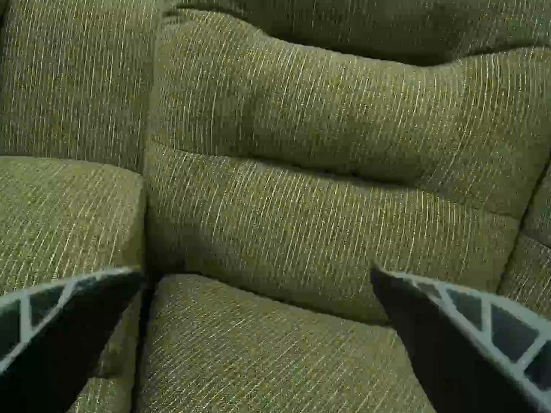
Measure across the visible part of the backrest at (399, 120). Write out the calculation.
Actual span ≈ 62.6 cm
Endpoints: (154, 68), (549, 152)
Span in pixels = √((549 - 154)² + (152 - 68)²) = 404 px
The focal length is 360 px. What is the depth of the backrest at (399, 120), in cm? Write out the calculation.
Depth = focal length × actual span / span in pixels = 360 × 62.6 / 404 = 55.8 cm
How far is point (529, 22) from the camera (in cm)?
47.2
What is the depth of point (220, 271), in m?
0.586
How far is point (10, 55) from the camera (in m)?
0.601
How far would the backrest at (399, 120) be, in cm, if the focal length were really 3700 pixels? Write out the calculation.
Depth = focal length × actual span / span in pixels = 3700 × 62.6 / 404 = 573.3 cm
